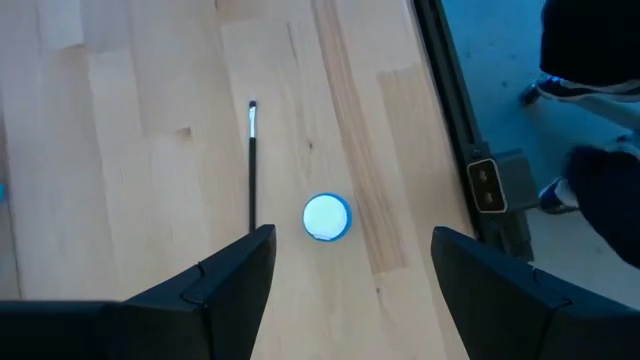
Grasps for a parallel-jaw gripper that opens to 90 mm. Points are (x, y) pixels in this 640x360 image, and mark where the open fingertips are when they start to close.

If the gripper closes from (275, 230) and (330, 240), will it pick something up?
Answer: No

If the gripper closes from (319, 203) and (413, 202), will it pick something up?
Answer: No

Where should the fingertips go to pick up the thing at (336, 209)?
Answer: [[325, 252], [327, 182]]

